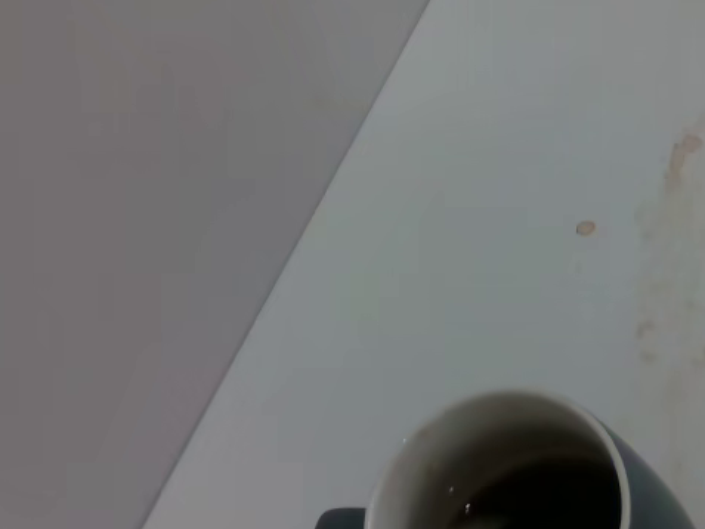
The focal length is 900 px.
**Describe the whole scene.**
A mug with a pale inside and a dark outside holds dark liquid at the bottom of the photo, partly cut off by the edge. Behind it is a plain pale surface with brownish stains on the right side. A slanted edge separates it from a darker grey area on the left.

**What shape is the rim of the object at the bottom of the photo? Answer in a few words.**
Round, like a circle

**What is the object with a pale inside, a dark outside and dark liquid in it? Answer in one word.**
Mug

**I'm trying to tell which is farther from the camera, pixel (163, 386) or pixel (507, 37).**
Pixel (507, 37)

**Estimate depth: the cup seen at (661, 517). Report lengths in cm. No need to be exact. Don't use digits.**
Twenty-five centimetres

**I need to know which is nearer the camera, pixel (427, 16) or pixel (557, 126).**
Pixel (557, 126)

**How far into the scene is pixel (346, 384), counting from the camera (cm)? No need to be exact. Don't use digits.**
Forty-three centimetres

